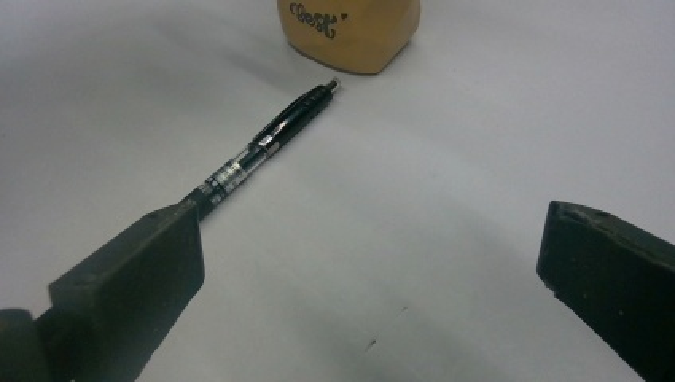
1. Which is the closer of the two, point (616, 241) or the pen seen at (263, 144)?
point (616, 241)
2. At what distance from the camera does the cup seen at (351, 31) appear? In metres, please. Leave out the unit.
0.179
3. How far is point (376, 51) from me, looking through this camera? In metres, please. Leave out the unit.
0.190
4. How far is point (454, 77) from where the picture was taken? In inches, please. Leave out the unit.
7.9
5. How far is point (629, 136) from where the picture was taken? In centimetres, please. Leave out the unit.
17.1
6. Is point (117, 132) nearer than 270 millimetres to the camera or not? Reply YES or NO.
YES
